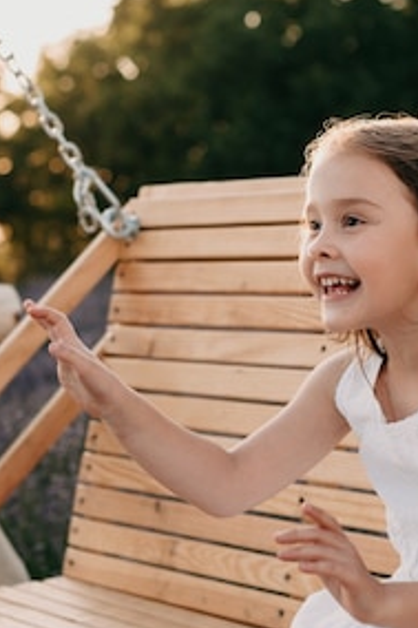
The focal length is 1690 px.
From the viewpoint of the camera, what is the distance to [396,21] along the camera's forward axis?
24.6 m

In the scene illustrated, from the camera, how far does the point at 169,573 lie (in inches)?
142

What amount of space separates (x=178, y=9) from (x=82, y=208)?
24448mm

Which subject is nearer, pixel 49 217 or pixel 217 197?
pixel 217 197

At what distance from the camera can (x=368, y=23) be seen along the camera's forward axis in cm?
2502

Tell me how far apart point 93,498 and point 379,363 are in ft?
4.77

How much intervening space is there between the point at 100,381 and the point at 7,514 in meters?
2.94

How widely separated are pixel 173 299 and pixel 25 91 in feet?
2.04

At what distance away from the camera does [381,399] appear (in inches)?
99.9

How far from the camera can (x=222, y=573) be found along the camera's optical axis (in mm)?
3494

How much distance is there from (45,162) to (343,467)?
21.9 m

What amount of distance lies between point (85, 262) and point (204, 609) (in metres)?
0.85

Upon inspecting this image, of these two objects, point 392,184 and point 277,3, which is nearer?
point 392,184

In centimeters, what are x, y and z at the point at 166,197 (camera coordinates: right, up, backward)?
(-10, 27, -394)

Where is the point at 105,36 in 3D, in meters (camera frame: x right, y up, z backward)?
(-1.77, 4.72, -28.72)

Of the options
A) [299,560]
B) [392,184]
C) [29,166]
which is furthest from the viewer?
[29,166]

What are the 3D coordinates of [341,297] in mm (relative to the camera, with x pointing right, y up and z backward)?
(188, 24, -2398)

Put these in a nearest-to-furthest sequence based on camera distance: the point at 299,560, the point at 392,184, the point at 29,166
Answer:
the point at 299,560 → the point at 392,184 → the point at 29,166

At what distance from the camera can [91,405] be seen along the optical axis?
263 cm

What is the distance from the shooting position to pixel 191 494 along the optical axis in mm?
2669

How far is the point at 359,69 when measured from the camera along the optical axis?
24.4m

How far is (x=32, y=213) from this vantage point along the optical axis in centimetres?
2262

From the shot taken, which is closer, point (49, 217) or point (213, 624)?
point (213, 624)
